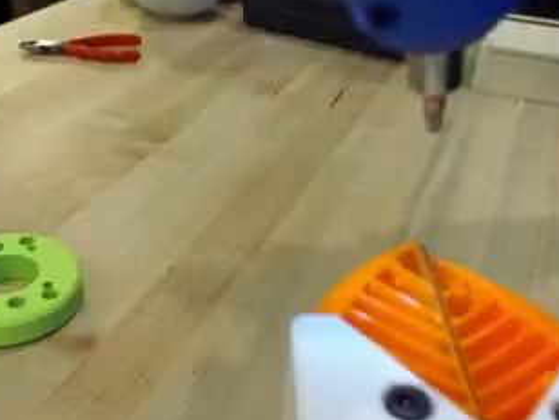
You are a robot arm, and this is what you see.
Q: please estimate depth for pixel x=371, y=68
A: 774 mm
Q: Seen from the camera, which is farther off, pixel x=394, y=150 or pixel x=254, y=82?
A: pixel x=254, y=82
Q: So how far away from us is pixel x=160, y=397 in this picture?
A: 351 mm
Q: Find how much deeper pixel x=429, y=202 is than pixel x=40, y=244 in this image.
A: 122 mm
